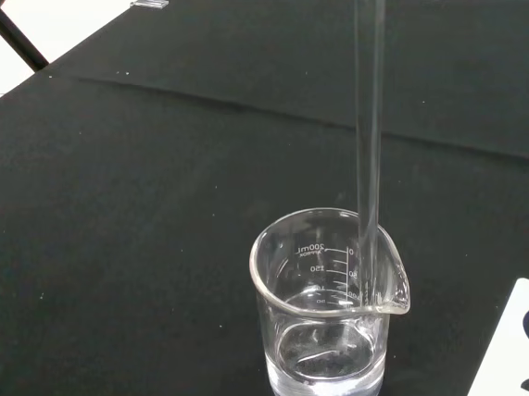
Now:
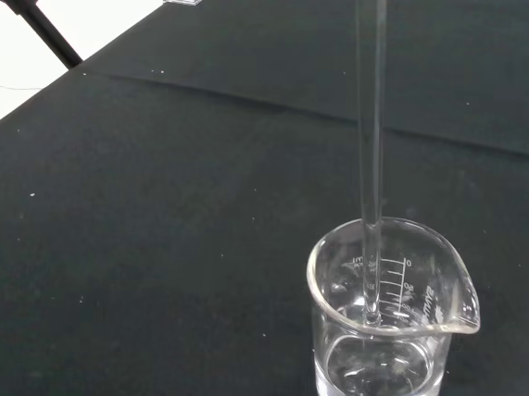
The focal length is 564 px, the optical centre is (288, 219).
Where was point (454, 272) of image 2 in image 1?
[388, 259]
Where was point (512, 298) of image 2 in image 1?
[458, 285]
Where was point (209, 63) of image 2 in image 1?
[174, 64]
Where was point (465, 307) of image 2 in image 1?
[397, 291]
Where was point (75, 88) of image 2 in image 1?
[40, 91]
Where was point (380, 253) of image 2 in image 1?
[322, 243]
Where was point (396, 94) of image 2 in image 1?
[355, 93]
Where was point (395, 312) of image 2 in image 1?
[341, 300]
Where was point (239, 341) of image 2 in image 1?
[196, 333]
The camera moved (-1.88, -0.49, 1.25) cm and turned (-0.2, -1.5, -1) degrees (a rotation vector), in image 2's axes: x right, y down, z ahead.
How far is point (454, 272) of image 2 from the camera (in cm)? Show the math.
Match in image 1: (388, 259)
Lens distortion: small
Without the rotation = (388, 259) rotated by (0.2, 1.5, 1) degrees = (403, 259)
Shift in x = 403 - 454 = -51 px
Pixels from centre = 403 - 288 = 115 px
Depth = (focal length * move right - pixels from centre * move ahead) / shift = (564 * (-1.88) - 115 * 1.25) / (-51) = (-1060.32 - 143.75) / (-51) = -1204.07 / (-51) = 23.6 cm
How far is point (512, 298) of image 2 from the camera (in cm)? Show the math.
Match in image 1: (458, 285)
Lens distortion: small
Without the rotation = (458, 285) rotated by (0.2, 1.5, 1) degrees = (473, 287)
Shift in x = 473 - 512 = -39 px
Pixels from centre = 473 - 288 = 185 px
Depth = (focal length * move right - pixels from centre * move ahead) / shift = (564 * (-1.88) - 185 * 1.25) / (-39) = (-1060.32 - 231.25) / (-39) = -1291.57 / (-39) = 33.1 cm
